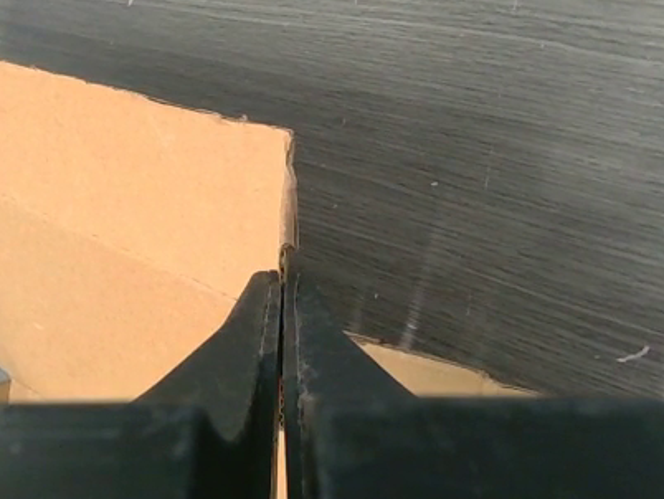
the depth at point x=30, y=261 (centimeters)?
I'd say 28.2 centimetres.

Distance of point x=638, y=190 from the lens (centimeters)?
It's roughly 24.9 centimetres from the lens.

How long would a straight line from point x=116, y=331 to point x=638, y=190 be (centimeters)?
roughly 21.0 centimetres

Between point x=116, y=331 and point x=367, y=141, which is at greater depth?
Point x=367, y=141, I'd say.

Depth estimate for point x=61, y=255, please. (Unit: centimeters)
26.4 centimetres from the camera.

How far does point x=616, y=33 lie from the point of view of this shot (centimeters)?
Roughly 24.7 centimetres from the viewpoint.

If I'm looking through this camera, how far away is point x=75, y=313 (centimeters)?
27.6 centimetres.

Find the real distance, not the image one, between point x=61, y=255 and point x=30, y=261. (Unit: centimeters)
roughly 2.9 centimetres

